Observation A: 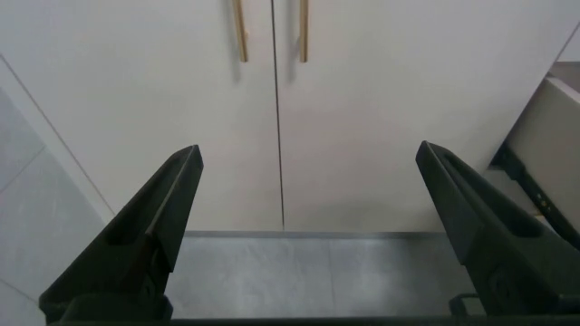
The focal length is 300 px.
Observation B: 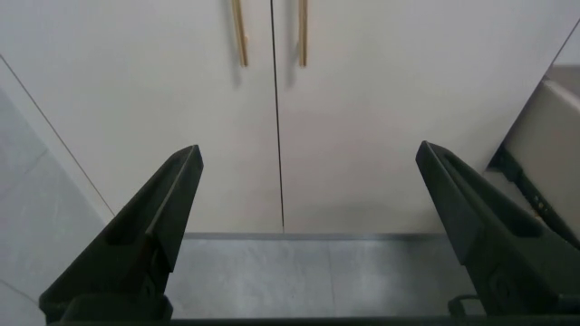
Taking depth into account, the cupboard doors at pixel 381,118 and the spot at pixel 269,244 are 0.453 m apart.
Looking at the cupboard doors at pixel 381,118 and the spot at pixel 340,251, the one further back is the spot at pixel 340,251.
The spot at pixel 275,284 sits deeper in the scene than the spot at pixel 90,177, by 0.154 m.
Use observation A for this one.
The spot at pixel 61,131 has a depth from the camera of 0.476 m.
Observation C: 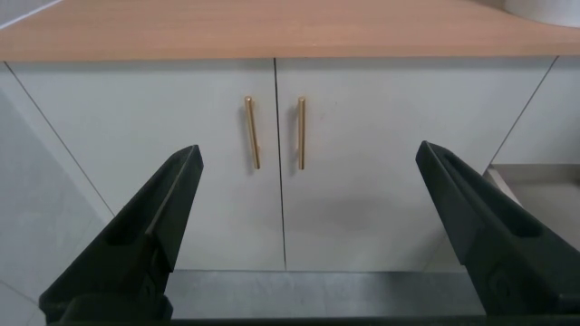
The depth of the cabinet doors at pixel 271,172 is 0.531 m.
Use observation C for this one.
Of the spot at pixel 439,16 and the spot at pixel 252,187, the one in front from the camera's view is the spot at pixel 439,16.
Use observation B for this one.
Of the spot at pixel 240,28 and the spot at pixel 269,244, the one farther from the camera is the spot at pixel 269,244.
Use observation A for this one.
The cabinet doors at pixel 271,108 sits 0.438 m from the camera.
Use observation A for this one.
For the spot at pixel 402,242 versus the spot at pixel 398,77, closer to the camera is the spot at pixel 398,77.
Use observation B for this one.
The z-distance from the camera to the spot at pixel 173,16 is 0.352 m.
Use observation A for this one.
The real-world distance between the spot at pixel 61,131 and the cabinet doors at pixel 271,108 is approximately 0.350 m.
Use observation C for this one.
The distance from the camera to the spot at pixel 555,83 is 0.411 m.
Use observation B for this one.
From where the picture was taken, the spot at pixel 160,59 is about 0.388 m away.
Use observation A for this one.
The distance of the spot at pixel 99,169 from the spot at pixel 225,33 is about 0.362 m.
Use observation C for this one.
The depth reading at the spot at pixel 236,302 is 0.853 m.
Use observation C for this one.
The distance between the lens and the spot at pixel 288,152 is 0.498 m.
